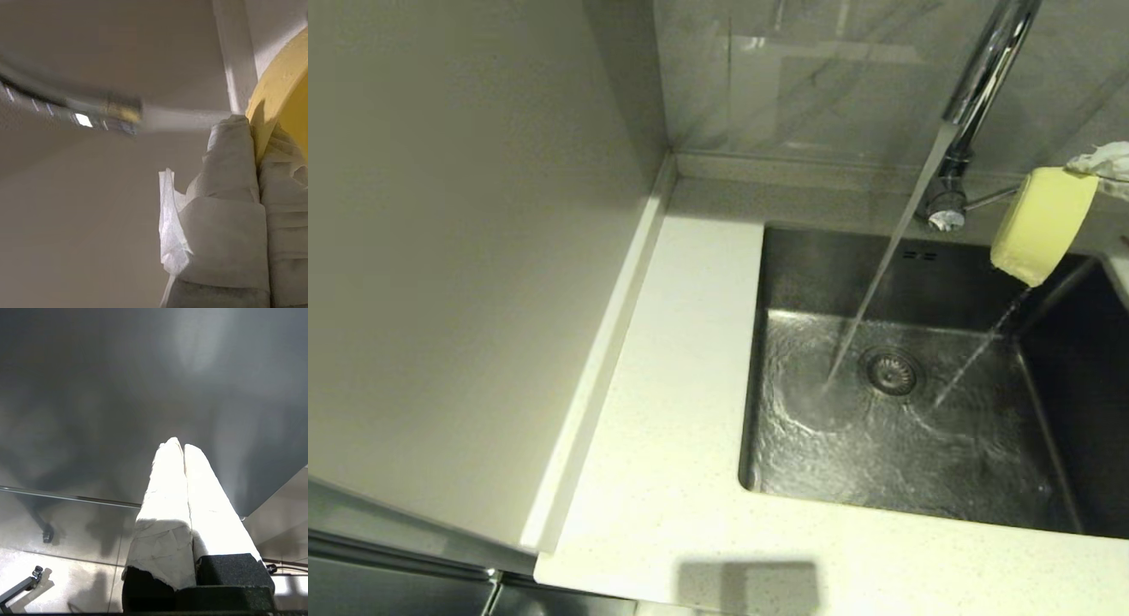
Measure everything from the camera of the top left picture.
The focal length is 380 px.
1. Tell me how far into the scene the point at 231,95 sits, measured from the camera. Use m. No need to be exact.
Around 0.64 metres.
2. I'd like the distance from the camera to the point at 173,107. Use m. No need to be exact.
Estimated at 0.63 metres.
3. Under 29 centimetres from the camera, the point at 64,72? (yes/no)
no
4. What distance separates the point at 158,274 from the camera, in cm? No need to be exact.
Roughly 58 centimetres from the viewpoint.
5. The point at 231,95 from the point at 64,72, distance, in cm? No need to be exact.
Best guess: 27 centimetres.
